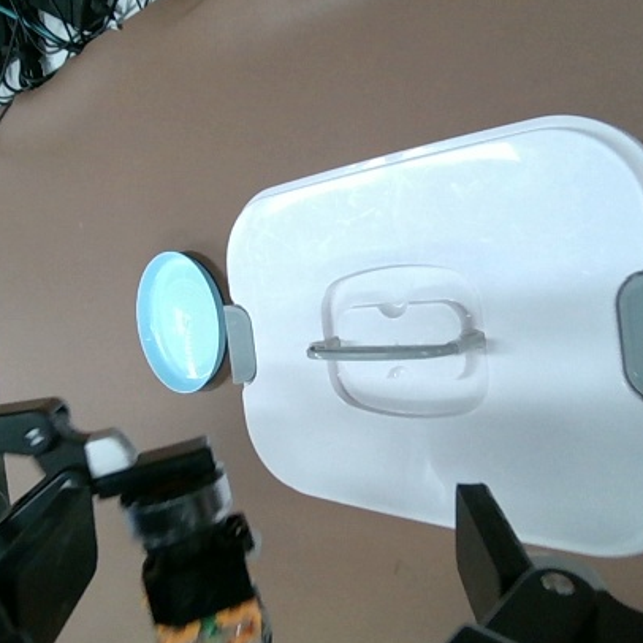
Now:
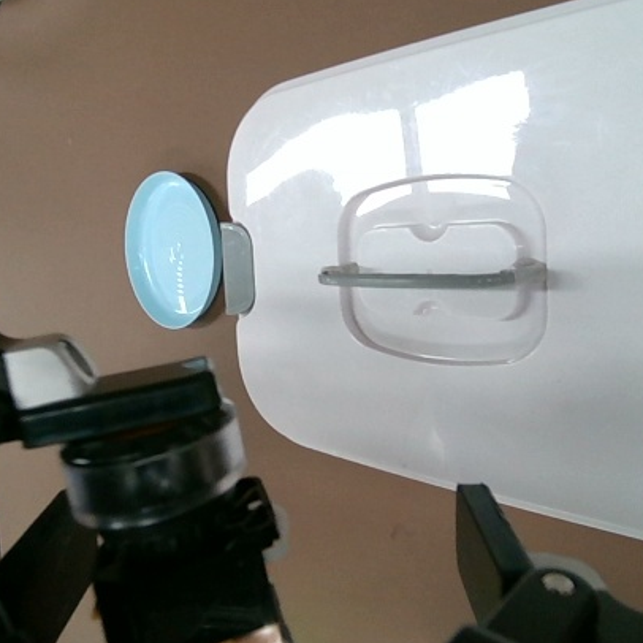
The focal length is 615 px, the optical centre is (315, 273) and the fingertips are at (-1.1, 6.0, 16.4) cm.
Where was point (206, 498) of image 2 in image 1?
[208, 525]
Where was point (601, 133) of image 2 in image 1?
[513, 233]
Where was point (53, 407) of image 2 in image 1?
[115, 474]
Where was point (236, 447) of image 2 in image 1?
[226, 492]
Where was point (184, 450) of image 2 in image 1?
[194, 496]
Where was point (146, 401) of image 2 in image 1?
[170, 467]
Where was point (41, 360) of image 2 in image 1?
[107, 446]
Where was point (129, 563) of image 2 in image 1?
[163, 566]
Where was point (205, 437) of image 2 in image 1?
[206, 487]
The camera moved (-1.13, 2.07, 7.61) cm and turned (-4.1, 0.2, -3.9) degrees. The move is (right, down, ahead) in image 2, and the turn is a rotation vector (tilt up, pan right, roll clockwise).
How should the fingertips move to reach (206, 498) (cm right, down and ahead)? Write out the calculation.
In image 1: (208, 525)
Lens distortion: too large to triangulate
Depth by eye ~ 15.1 cm
Right of the camera = (x - centre x) * depth / focal length = (206 - 315) * 15.1 / 615 = -2.7 cm
Down from the camera = (y - centre y) * depth / focal length = (498 - 273) * 15.1 / 615 = 5.5 cm
From the fingertips = (right, down, depth) - fingertips = (-2.7, 5.5, 15.1) - (-1.1, 6.0, 16.4) = (-1.6, -0.5, -1.3) cm
Between the fingers? yes
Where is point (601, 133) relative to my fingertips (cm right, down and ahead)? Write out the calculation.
In image 1: (513, 233)
Lens distortion: small
Corrected for the turn = (513, 233) rotated by (4.1, -0.2, 3.9) degrees = (516, 202)
Shift in x = 516 - 601 = -85 px
Pixels from centre = 516 - 315 = 201 px
Depth = (focal length * move right - pixels from centre * move ahead) / shift = (615 * (-1.13) - 201 * 7.61) / (-85) = (-694.95 - 1529.61) / (-85) = -2224.56 / (-85) = 26.2 cm
Right of the camera = (x - centre x) * depth / focal length = (601 - 315) * 26.2 / 615 = 12.2 cm
Down from the camera = (y - centre y) * depth / focal length = (133 - 273) * 26.2 / 615 = -6.0 cm
From the fingertips = (right, down, depth) - fingertips = (12.2, -6.0, 26.2) - (-1.1, 6.0, 16.4) = (13.3, -12.0, 9.8) cm
Between the fingers? no
